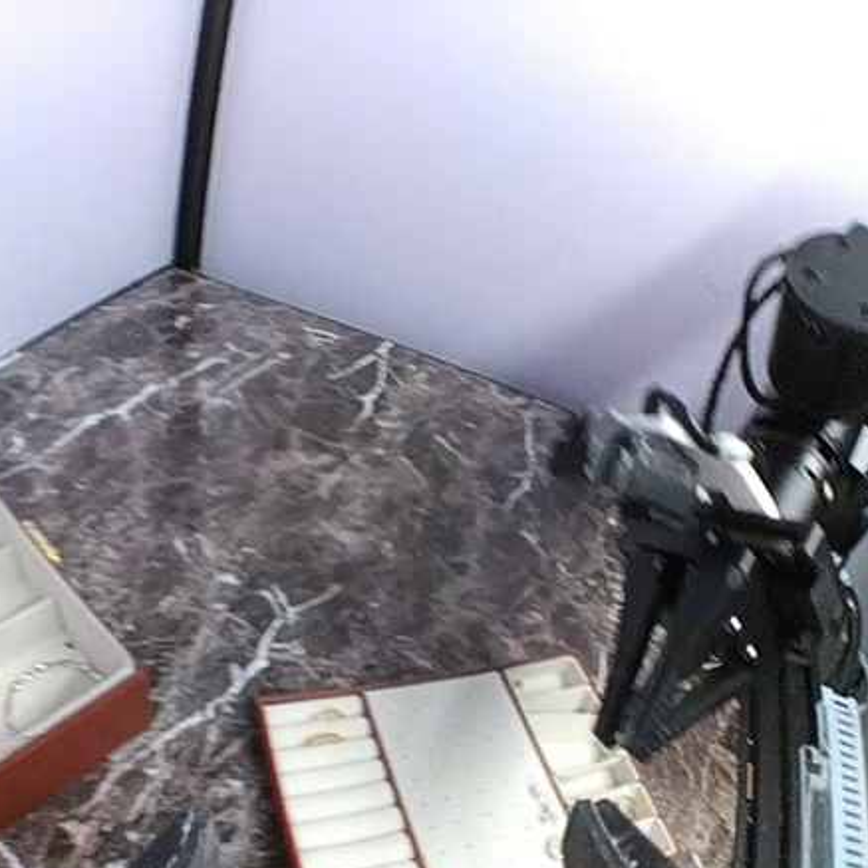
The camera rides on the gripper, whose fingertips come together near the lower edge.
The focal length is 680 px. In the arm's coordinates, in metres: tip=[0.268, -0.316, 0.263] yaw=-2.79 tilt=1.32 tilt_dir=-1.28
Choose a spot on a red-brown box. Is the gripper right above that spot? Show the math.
Red-brown box: at (2, 763)
Going straight down, the gripper lands: below the picture
Offset right in the picture: about -0.140 m
Offset up in the picture: about 0.085 m
Picture right, in the arm's axes = (cos(yaw), sin(yaw)) = (cos(-2.79), sin(-2.79)) = (-0.939, -0.344)
Picture up, in the arm's axes = (-sin(yaw), cos(yaw)) = (0.344, -0.939)
Move = offset right * picture right + offset up * picture up = -0.140 * (-0.939, -0.344) + 0.085 * (0.344, -0.939) = (0.161, -0.032) m
New position = tip + move = (0.268, -0.316) + (0.161, -0.032) = (0.429, -0.348) m
Distance to move = sqrt(0.161^2 + (-0.032)^2) = 0.164 m
Lined up (within 0.02 m)? 0.164 >= 0.02, so no
